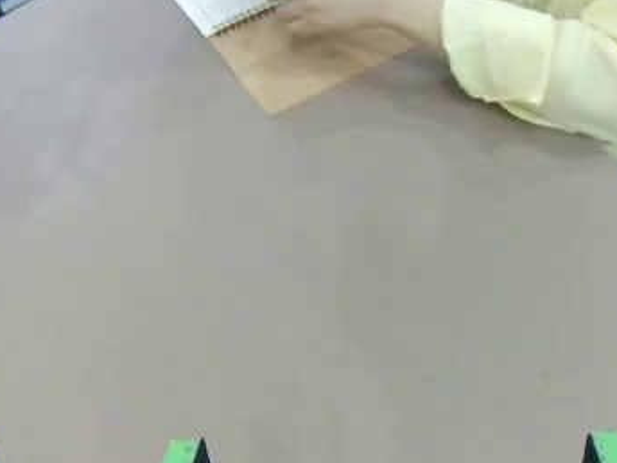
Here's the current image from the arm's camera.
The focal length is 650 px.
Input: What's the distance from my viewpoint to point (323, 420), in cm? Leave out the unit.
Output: 45.9
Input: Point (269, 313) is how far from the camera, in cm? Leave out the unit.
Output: 50.8
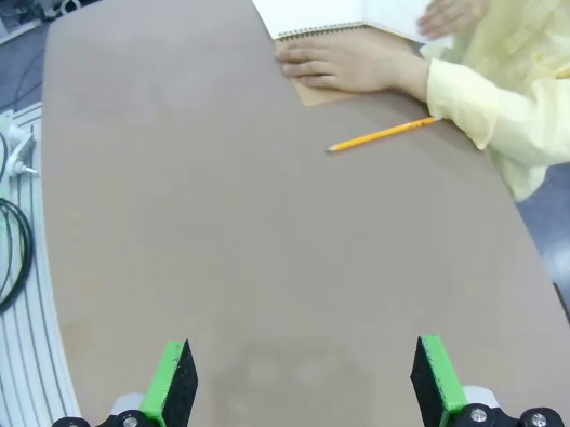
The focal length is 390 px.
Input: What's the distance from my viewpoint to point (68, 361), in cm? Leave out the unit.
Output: 37.5
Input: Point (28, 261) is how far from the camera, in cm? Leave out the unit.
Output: 55.5
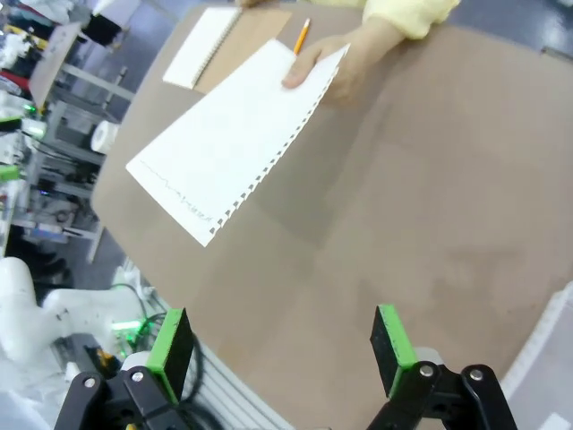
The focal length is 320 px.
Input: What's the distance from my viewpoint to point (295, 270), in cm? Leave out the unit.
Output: 41.9
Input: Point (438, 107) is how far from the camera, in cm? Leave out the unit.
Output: 35.3
